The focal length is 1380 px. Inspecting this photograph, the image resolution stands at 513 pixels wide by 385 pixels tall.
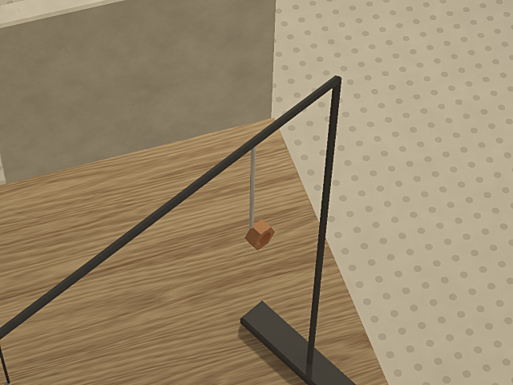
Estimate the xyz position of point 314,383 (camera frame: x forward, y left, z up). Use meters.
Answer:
(1.299, -0.055, -0.179)

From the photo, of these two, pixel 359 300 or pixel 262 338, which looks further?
pixel 359 300

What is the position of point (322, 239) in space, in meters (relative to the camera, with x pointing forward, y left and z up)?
(1.138, -0.054, -0.039)

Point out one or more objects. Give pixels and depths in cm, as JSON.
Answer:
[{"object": "nut", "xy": [260, 234], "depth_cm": 102.2}]

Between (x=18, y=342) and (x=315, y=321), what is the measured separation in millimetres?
297

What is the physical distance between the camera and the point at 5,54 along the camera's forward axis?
1925 millimetres

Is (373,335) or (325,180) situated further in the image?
(373,335)

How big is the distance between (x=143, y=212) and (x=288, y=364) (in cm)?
23.3

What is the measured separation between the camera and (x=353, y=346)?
1.336 m

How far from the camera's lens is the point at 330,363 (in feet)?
4.301

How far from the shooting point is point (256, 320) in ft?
4.387

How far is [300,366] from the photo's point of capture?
4.295 feet

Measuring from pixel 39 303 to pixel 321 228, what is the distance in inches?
12.79

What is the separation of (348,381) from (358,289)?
1.070 metres

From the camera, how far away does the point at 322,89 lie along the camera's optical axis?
968 mm

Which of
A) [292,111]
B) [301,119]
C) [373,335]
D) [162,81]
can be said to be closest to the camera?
[292,111]

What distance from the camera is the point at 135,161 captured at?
1461mm

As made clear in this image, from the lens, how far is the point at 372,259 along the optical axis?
2.403 m
